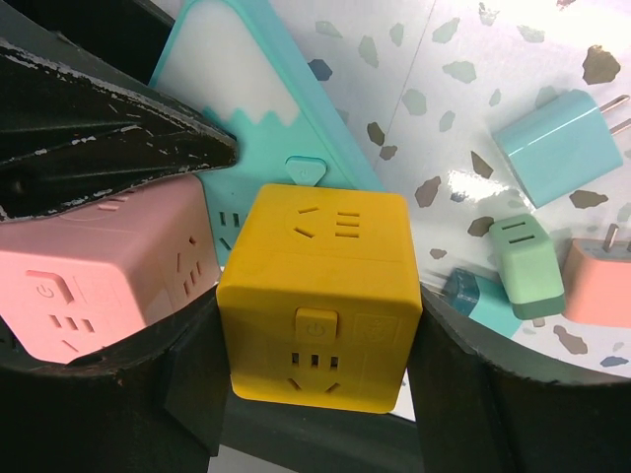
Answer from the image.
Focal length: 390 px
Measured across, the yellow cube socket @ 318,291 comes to 6 centimetres.
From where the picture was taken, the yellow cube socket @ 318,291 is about 11 centimetres away.
